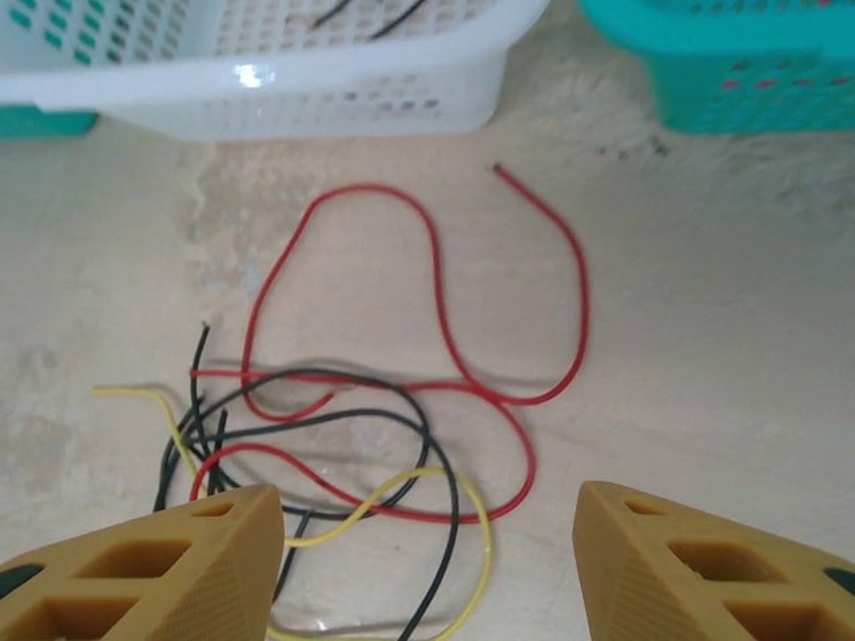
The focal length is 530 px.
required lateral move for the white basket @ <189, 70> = left
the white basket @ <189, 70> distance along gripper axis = 5.4 inches
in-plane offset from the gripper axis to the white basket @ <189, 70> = 3.4 inches left and 2.7 inches up
